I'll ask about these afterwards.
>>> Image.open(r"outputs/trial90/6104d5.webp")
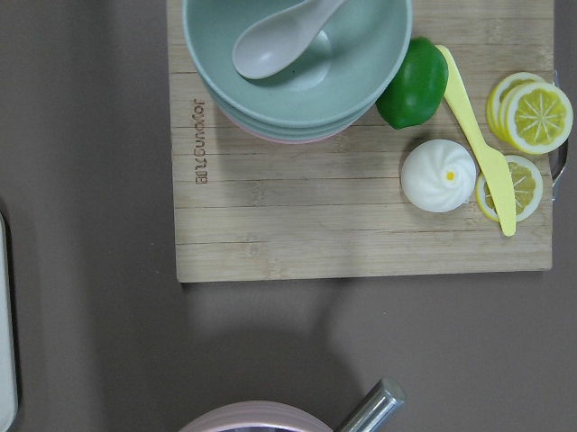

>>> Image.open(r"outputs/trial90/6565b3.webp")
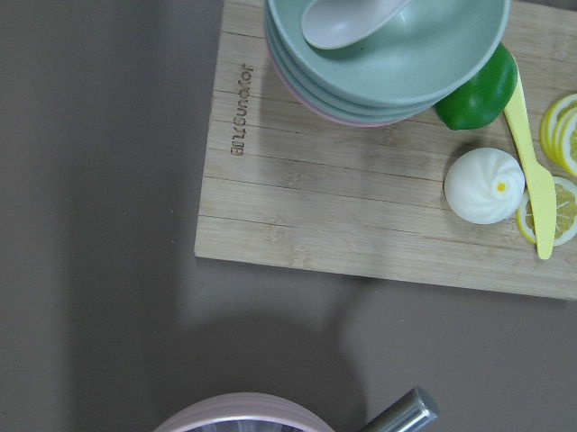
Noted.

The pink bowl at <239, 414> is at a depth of 10.4 inches.
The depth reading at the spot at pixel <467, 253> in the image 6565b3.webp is 13.7 inches.
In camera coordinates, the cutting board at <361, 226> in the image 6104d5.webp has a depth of 14.1 inches.
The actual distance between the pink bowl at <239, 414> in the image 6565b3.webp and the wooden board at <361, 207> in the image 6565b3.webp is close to 6.9 inches.
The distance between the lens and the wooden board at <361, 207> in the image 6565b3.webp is 13.3 inches.
